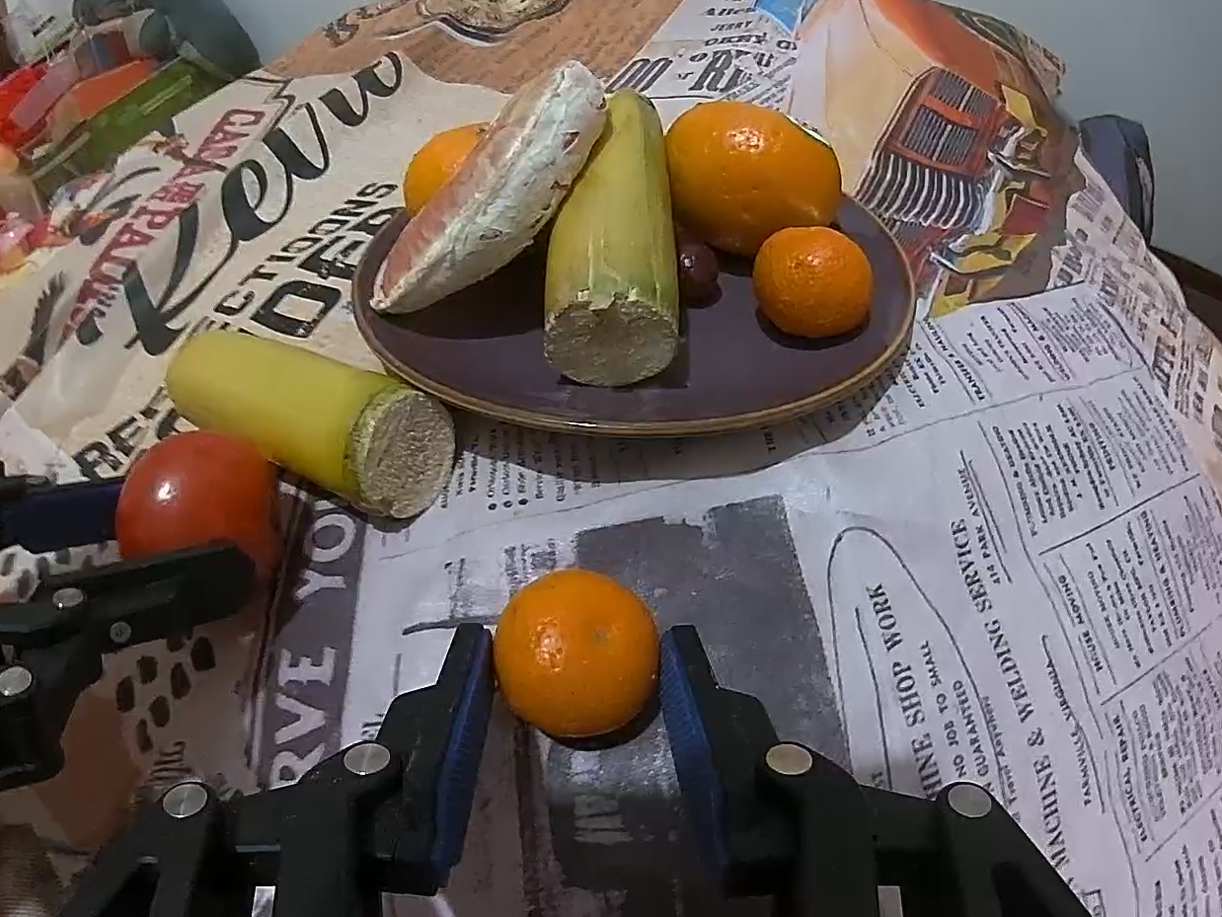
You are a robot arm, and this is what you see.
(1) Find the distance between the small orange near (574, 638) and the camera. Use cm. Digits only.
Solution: 11.1
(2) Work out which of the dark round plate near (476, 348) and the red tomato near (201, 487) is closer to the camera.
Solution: red tomato
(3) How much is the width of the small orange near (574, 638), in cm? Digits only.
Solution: 3.1
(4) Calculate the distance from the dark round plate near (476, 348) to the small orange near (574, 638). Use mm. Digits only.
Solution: 106
